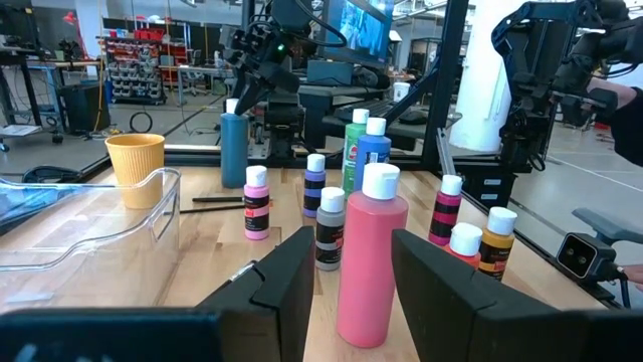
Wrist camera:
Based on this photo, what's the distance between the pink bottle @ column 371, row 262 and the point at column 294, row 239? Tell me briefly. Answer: 188 mm
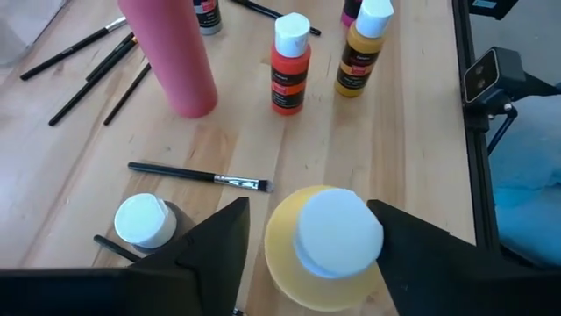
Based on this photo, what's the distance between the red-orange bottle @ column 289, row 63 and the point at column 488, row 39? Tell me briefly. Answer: 1409 mm
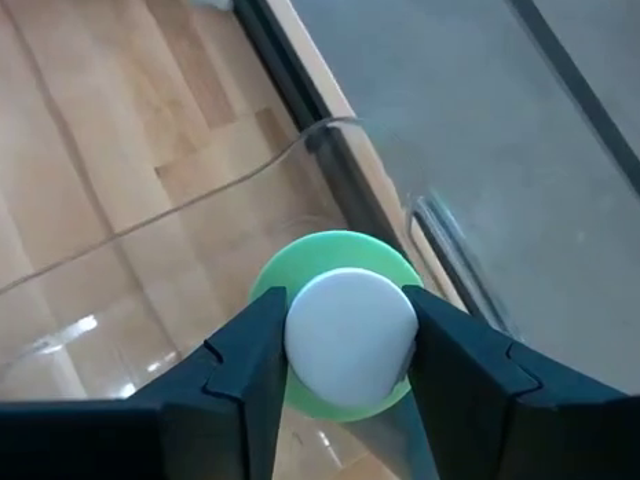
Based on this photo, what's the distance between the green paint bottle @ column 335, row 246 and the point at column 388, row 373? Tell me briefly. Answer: 35 mm
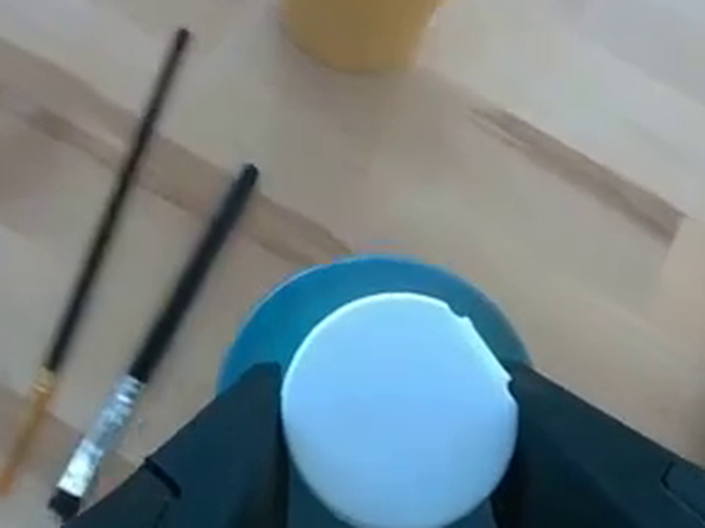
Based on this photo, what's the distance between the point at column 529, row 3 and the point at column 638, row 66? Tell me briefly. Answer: 48 mm
